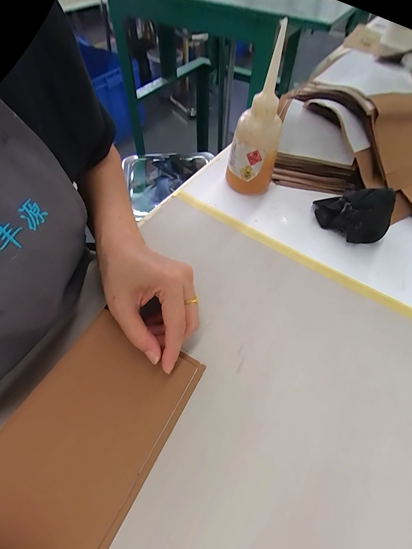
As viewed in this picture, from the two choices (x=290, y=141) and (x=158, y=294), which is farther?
(x=290, y=141)

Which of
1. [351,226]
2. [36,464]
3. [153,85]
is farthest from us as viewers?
[153,85]

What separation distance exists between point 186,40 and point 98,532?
2.593m

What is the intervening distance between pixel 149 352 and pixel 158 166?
0.756 meters

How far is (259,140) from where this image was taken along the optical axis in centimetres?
33.8

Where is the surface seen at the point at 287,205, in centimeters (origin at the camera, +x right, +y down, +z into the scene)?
(11.7, -9.9, 39.1)

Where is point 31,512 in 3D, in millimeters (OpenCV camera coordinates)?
(-122, 167, 192)

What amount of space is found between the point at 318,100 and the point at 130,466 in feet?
1.641

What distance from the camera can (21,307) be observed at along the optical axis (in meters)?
0.184

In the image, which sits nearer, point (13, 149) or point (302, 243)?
point (13, 149)

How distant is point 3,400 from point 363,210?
40.3cm

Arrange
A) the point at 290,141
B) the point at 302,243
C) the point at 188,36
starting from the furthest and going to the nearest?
the point at 188,36 > the point at 290,141 > the point at 302,243

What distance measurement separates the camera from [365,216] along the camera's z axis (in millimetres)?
313

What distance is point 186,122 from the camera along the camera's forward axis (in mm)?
2253

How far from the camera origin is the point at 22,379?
0.250 metres

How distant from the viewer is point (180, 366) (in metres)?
0.251

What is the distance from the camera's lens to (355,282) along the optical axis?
31.4cm

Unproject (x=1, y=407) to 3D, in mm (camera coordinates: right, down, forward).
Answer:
(-174, 114, 234)

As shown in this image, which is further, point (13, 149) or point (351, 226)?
point (351, 226)

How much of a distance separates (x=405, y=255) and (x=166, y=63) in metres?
0.957

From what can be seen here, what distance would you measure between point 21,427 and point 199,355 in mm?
154

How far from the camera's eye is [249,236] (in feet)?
1.147

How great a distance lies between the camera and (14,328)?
189 mm
